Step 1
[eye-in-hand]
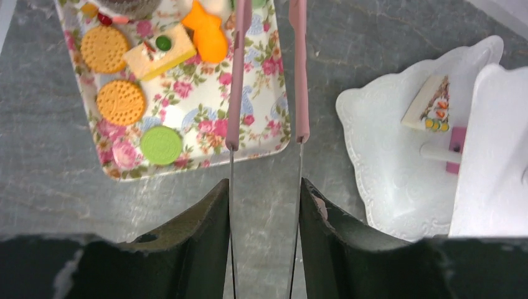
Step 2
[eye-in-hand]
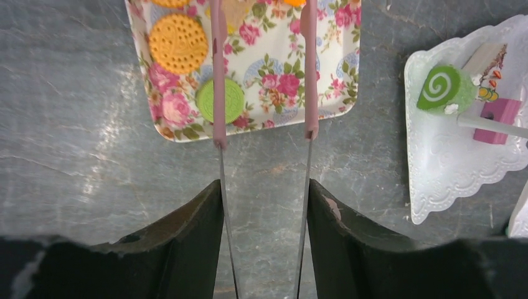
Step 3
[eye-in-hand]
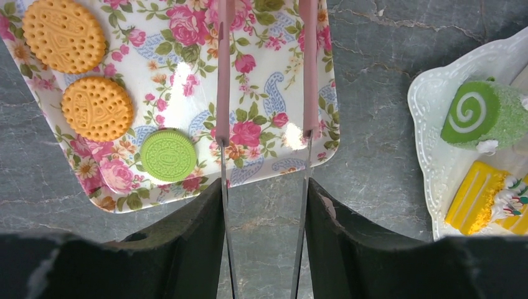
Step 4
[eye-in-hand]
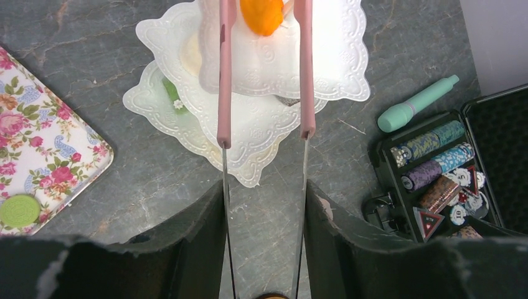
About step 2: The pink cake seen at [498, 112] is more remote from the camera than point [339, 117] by 60 mm.
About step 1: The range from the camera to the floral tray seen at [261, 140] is 328 mm.
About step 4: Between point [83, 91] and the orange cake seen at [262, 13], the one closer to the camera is the orange cake seen at [262, 13].
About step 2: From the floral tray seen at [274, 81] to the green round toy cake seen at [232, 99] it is 49 mm.
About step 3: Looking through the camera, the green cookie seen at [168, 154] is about 218 mm away.
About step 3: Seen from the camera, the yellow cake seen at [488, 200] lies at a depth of 251 mm.
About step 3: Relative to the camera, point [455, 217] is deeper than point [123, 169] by 53 mm.
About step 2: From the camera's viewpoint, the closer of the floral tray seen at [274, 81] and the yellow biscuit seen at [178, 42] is the yellow biscuit.
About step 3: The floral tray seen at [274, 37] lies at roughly 205 mm from the camera.
